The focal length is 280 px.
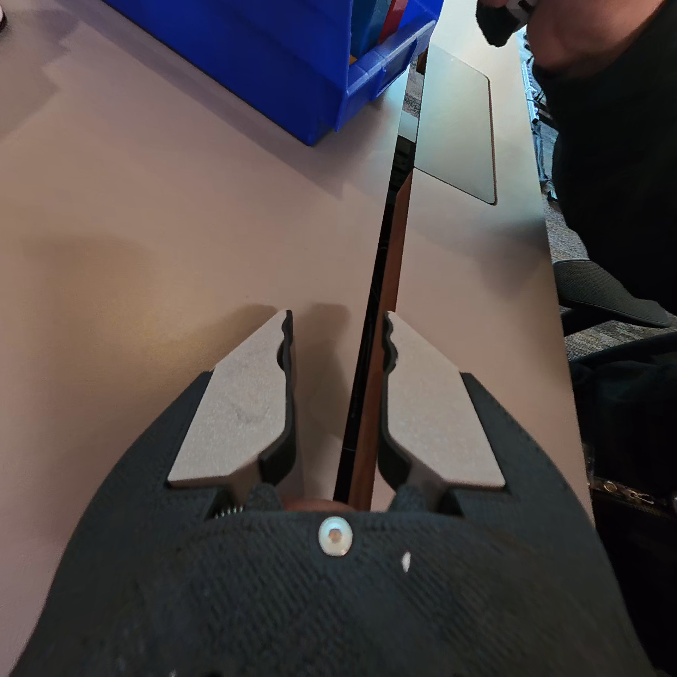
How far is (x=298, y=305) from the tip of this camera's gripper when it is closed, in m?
0.033

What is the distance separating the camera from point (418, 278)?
0.703ft

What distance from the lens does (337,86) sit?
0.178m

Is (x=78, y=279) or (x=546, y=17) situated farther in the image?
(x=546, y=17)

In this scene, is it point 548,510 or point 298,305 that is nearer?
point 548,510

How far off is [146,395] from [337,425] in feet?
0.308

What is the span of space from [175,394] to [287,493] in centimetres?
7.2

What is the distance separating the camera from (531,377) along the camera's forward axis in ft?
0.703

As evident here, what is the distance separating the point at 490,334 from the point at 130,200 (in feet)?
0.833

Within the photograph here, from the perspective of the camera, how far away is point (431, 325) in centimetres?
20.2

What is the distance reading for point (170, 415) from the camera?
0.077m

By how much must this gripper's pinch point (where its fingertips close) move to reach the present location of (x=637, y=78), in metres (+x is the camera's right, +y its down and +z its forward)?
(0.200, -0.159, 0.037)

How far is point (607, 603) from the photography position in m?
0.046

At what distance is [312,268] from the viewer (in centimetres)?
18.7

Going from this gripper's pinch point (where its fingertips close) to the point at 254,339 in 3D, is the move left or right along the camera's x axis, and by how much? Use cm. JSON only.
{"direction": "left", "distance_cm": 3.2}

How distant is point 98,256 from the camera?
147 millimetres

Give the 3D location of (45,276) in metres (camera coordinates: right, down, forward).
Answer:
(-0.141, -0.030, 0.137)

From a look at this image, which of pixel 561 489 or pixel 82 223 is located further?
pixel 82 223

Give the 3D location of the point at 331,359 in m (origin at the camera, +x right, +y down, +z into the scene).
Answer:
(-0.004, 0.012, 0.169)

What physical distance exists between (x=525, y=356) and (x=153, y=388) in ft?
0.812

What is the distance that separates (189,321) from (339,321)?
8.5cm

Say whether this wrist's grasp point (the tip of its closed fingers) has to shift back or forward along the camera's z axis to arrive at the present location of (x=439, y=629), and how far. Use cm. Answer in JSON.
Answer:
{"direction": "back", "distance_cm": 11.2}

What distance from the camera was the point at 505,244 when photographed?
26.5 cm

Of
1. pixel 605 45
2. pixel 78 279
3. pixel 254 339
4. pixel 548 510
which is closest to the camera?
pixel 548 510

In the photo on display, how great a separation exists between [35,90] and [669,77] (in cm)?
39.5

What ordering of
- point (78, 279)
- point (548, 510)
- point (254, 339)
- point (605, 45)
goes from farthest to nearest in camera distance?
point (605, 45) → point (78, 279) → point (254, 339) → point (548, 510)

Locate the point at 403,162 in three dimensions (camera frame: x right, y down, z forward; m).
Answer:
(0.063, -0.172, 0.277)
